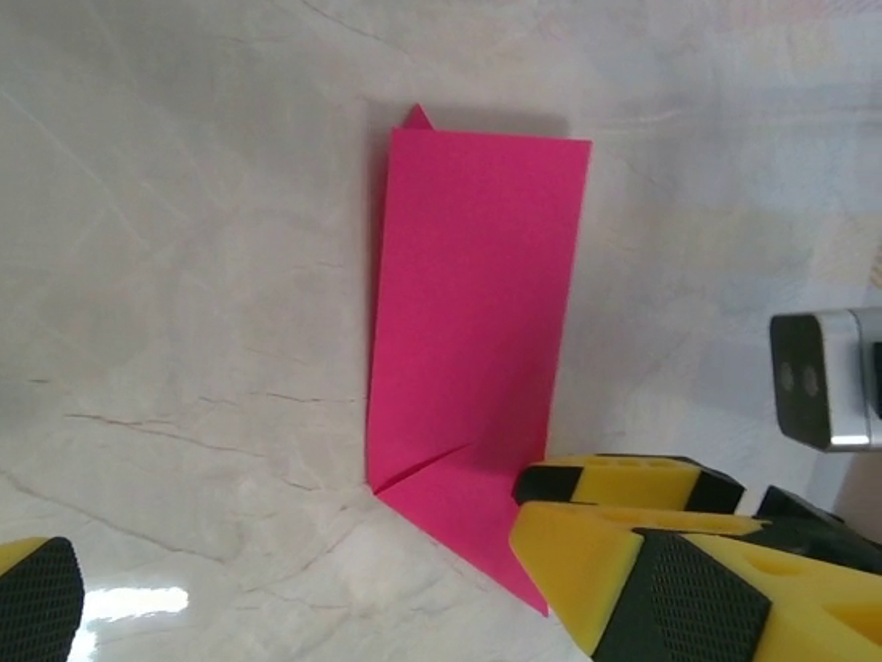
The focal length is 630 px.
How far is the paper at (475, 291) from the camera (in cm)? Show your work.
True span ≈ 13.5 cm
Edge pixels: (450, 549), (491, 134)
Span in pixels = √((491 - 450)² + (549 - 134)²) = 417 px
Depth = focal length × true span / span in pixels = 630 × 13.5 / 417 = 20.4 cm
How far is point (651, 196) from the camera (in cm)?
26.9
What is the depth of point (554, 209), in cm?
20.3
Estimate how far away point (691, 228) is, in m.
0.30
